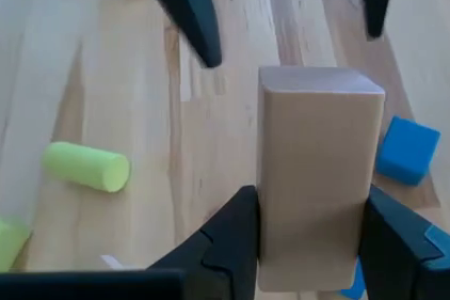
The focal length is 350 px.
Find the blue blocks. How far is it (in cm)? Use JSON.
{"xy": [407, 148], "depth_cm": 21.0}
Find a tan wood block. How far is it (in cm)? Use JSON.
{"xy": [317, 171], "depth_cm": 8.8}
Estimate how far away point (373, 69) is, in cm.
26.6
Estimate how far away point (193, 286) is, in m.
0.05
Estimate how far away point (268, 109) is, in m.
0.08
